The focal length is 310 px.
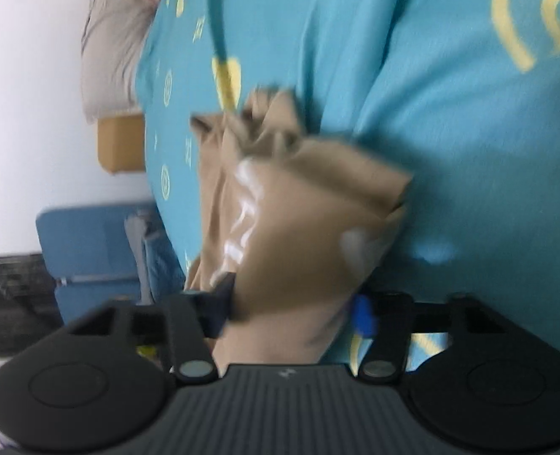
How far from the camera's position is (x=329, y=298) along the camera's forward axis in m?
0.11

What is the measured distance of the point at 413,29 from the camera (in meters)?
0.11

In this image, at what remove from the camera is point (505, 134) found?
0.293ft

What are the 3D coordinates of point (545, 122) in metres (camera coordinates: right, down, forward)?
(0.091, -0.034, 0.074)

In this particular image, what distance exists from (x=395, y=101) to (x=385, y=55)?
25mm

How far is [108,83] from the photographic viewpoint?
2.677 ft

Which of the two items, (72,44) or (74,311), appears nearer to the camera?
(72,44)

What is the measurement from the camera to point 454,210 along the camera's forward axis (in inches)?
4.53

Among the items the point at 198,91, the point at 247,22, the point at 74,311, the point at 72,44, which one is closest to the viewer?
the point at 247,22

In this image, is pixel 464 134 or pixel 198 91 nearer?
pixel 464 134

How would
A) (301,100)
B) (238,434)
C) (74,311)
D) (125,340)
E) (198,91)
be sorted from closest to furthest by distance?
(238,434) → (125,340) → (301,100) → (198,91) → (74,311)

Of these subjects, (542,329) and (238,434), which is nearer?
(238,434)

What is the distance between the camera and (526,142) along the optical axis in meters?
0.08

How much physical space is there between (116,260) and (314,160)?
1.46 meters

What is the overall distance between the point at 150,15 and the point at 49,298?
5.072ft

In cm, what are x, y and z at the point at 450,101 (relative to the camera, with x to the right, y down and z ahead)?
(6.9, -5.0, 10.5)

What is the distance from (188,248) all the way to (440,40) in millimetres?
497

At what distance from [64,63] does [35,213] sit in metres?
0.67

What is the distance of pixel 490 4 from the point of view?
78 millimetres

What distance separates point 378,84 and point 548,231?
0.10 metres

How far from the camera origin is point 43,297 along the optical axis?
4.518 ft

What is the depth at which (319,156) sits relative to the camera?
0.392ft

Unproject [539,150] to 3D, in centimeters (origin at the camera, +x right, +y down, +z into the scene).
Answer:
(9.0, -2.5, 7.9)
